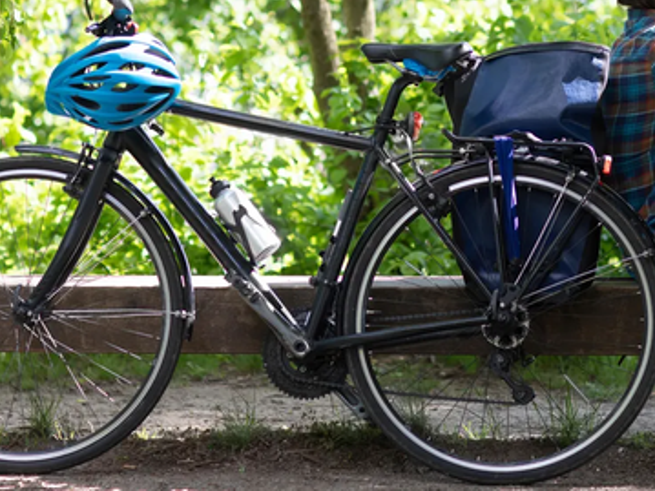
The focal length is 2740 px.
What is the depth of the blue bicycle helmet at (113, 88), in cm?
669.9
